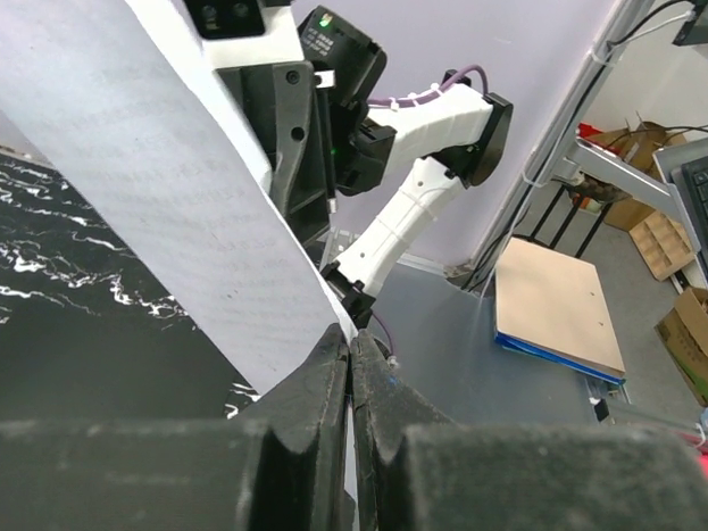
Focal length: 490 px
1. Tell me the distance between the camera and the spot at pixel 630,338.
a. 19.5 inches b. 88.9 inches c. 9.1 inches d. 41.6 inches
b.
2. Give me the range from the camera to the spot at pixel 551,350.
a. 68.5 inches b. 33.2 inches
b.
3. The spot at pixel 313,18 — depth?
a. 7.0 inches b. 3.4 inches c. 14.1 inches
c.
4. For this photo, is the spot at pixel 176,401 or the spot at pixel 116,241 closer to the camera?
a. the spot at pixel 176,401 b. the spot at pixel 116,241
a.
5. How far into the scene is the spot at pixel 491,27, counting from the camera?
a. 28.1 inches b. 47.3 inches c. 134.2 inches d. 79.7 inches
a.
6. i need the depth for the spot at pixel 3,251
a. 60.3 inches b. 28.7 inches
b.
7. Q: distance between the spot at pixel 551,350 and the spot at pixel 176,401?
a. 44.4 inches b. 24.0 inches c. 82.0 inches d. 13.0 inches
b.
